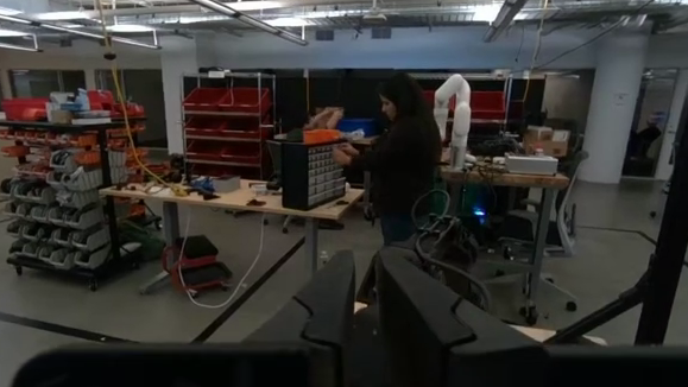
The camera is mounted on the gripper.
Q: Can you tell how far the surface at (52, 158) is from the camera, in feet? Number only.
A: 8.6
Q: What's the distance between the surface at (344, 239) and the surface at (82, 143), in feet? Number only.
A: 7.5
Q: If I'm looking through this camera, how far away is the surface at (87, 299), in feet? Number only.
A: 8.5
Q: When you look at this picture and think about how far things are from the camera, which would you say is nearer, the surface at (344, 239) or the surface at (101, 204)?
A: surface at (101, 204)
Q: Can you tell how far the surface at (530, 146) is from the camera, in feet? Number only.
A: 10.1
